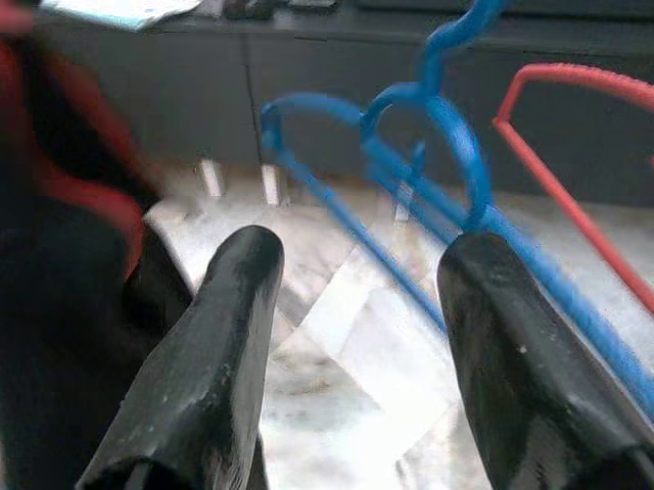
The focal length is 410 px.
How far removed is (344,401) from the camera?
2.695 ft

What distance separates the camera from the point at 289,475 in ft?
2.39

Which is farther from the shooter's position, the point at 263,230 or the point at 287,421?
the point at 287,421

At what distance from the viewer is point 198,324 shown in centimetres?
6.4

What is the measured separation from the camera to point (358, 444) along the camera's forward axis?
0.76 meters

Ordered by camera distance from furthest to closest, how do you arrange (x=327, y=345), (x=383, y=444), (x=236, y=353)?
1. (x=327, y=345)
2. (x=383, y=444)
3. (x=236, y=353)

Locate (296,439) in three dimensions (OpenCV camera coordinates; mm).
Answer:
(-58, 363, 771)

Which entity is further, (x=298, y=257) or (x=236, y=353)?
(x=298, y=257)

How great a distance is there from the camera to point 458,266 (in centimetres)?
8.8

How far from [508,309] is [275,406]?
819 millimetres

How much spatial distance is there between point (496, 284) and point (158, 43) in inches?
38.47

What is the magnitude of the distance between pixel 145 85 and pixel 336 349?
29.06 inches

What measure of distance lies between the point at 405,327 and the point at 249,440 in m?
0.90

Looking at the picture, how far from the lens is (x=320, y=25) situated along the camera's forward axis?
828 millimetres

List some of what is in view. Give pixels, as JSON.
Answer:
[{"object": "blue hanger", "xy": [450, 132]}]

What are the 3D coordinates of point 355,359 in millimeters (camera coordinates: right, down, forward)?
(59, 244, 885)

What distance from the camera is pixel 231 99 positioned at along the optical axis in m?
0.91

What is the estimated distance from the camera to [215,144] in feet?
3.31
